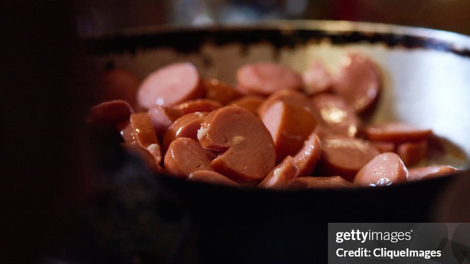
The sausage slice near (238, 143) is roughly 3.9 centimetres across.
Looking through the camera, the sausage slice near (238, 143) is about 37.7 centimetres away.
